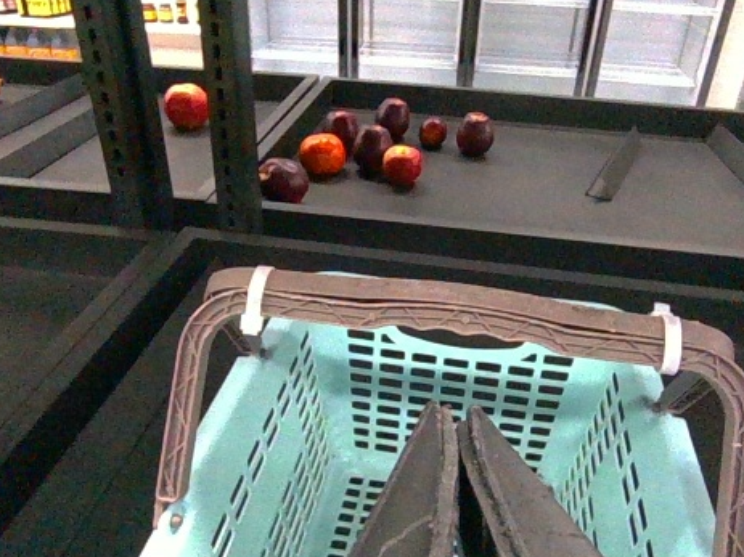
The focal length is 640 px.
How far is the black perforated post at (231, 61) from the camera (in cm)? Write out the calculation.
Real span ~ 5.4 cm
Edges: (204, 64), (249, 60)
Span in the image = sqrt((249 - 204)**2 + (64 - 60)**2) = 45 px
Depth = focal length * real span / span in the image = 640 * 5.4 / 45 = 76.8 cm
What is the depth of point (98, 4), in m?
0.73
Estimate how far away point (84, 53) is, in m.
0.77
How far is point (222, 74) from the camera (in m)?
0.75
